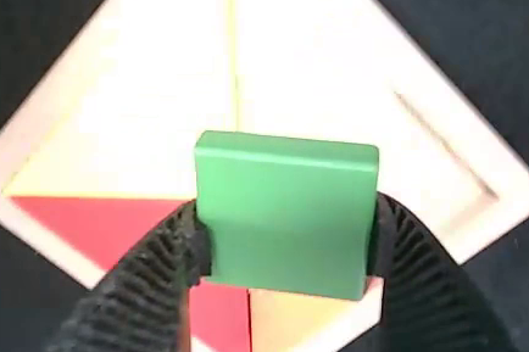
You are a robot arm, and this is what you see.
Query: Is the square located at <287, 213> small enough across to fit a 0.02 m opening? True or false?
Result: False
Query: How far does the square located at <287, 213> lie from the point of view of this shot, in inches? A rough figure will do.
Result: 5 in
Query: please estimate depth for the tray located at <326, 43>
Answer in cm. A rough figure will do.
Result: 15 cm
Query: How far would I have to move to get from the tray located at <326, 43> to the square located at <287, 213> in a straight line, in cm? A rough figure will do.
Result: 6 cm
